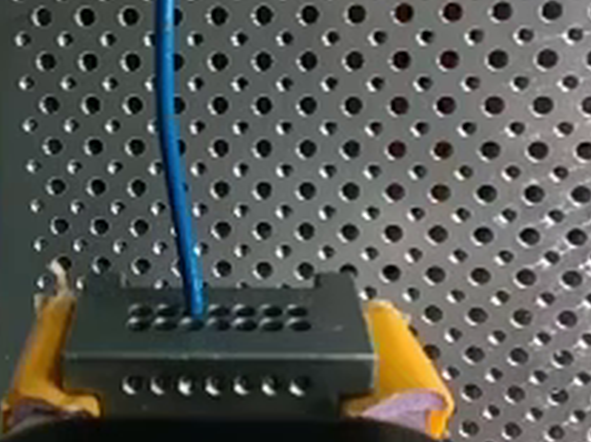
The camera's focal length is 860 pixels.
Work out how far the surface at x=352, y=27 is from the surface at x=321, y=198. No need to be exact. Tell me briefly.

Estimated: 8 cm.

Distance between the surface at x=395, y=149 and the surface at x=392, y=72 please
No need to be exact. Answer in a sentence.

It comes to 4 cm.

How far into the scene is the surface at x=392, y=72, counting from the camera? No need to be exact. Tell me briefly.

38 cm, roughly.

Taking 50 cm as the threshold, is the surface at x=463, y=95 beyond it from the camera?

No

